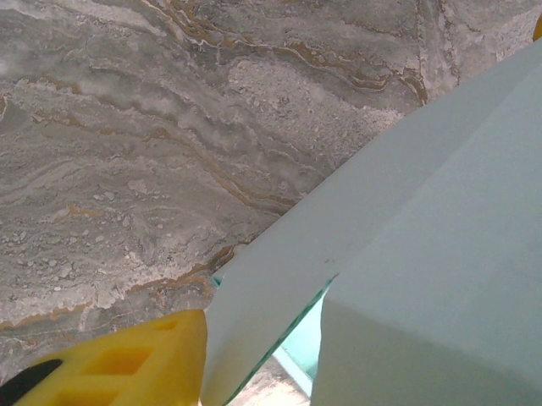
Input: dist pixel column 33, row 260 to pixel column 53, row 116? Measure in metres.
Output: 0.078 m
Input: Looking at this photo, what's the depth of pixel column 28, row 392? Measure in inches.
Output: 2.1 in
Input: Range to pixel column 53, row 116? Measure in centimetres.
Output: 18.0 cm
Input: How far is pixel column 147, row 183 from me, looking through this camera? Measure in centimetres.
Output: 19.1 cm
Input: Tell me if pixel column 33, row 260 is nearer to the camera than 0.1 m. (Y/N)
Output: N
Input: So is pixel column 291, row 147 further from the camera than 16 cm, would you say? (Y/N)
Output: Y
